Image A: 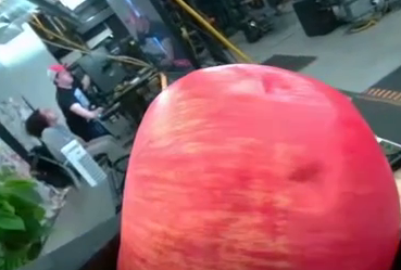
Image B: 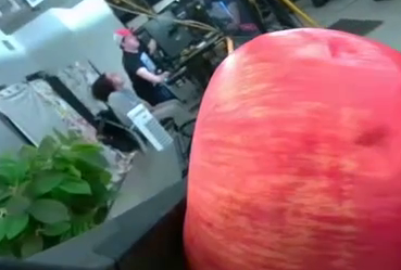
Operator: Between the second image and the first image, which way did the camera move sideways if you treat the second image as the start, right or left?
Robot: Right
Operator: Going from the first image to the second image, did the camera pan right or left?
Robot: Left
